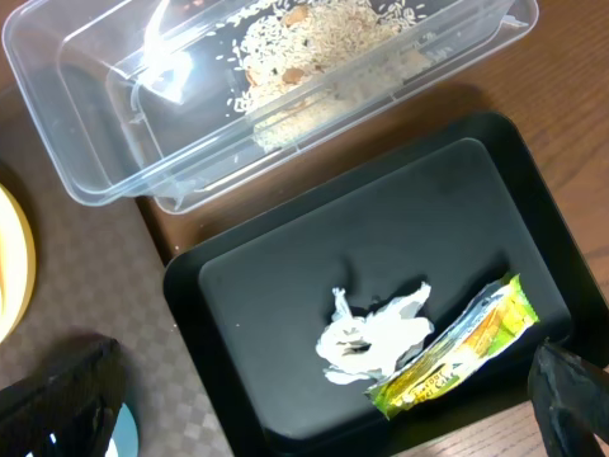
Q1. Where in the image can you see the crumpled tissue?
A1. [372, 337]

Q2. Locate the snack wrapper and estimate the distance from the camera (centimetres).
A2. [459, 349], 28.2 cm

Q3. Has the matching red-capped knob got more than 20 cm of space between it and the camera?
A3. no matching red-capped knob visible

